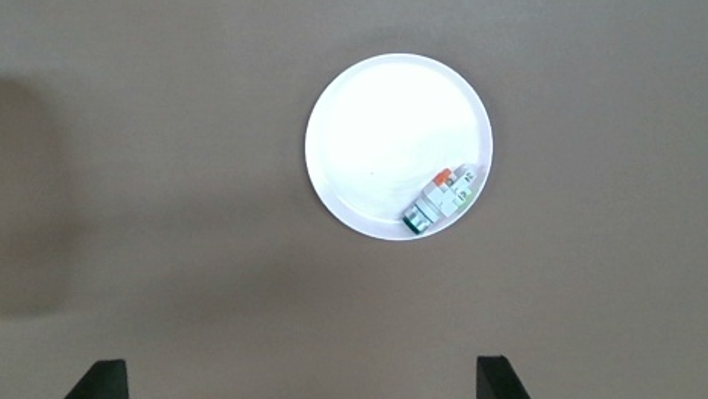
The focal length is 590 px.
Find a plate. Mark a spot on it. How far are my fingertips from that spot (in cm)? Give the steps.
Where the fingertips would meet: at (303, 369), depth: about 16.4 cm
Plate: at (385, 136), depth: about 59.3 cm
Forward = object depth - fingertip depth = 59.3 - 16.4 = 42.9 cm
Right of the fingertips: about 5.4 cm
Down from the fingertips: about -7.7 cm
Total distance = sqrt(forward^2 + right^2 + down^2) = sqrt(42.9^2 + 5.4^2 + (-7.7)^2) = 43.9 cm
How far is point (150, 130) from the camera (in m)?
0.600
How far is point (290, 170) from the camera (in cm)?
60.3
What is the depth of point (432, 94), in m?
0.585
